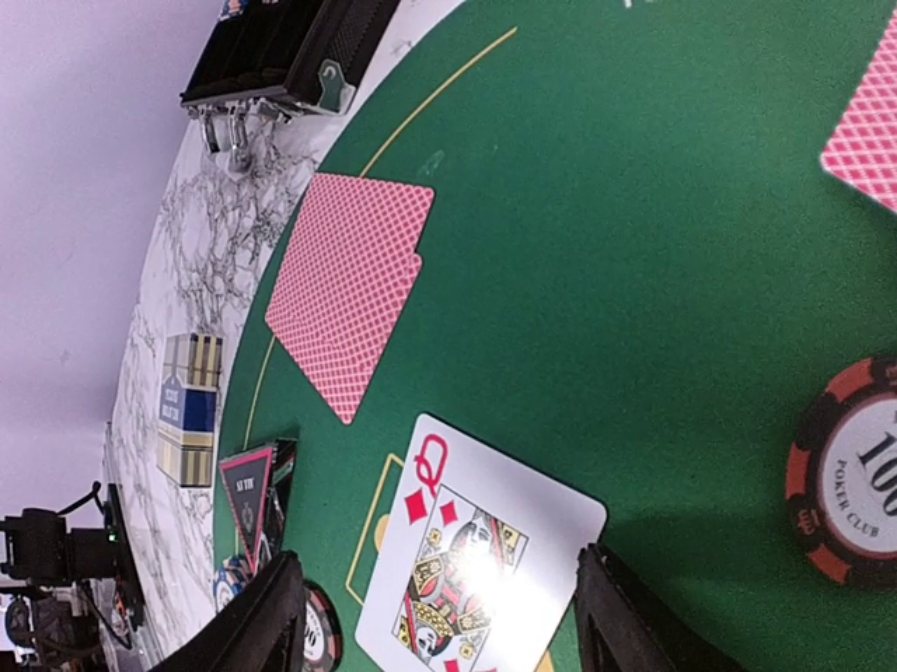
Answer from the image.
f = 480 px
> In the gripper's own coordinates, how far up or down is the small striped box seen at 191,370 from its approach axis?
Down: 4.2 cm.
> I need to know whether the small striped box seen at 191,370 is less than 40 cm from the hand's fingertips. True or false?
True.
